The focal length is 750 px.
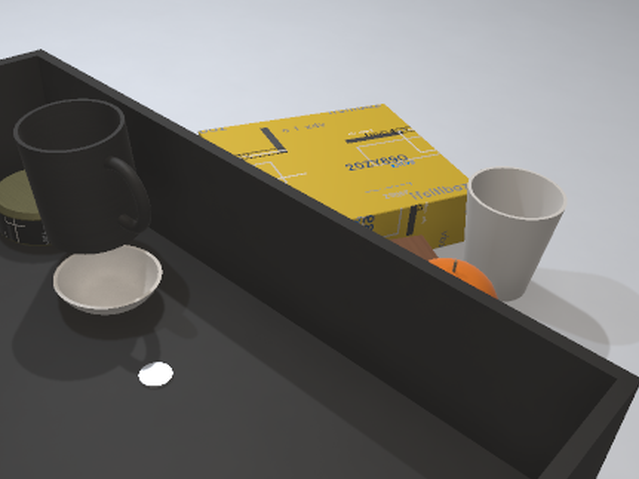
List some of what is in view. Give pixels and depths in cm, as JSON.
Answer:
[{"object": "coin", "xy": [156, 374], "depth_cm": 55.8}, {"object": "cup", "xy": [509, 236], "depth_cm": 60.5}, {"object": "mug", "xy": [83, 177], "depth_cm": 57.3}, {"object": "bowl", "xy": [108, 279], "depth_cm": 64.0}]

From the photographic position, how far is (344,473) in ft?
1.629

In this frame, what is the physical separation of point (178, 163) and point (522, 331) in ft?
1.059

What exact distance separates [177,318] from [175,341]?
0.028 meters

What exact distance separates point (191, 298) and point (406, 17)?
769 millimetres

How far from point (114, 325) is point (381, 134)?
13.17 inches

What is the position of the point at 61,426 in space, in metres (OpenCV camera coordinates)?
(-0.174, 0.127, 0.517)

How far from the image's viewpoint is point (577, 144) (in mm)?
913

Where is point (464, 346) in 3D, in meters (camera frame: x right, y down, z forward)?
(0.096, 0.071, 0.492)

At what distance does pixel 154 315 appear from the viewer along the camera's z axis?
0.613 meters

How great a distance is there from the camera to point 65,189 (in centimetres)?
57.7

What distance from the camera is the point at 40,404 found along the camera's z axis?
0.532 meters

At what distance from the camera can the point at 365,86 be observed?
39.54 inches

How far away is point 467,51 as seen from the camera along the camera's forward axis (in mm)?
1134

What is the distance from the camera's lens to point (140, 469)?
0.492 m
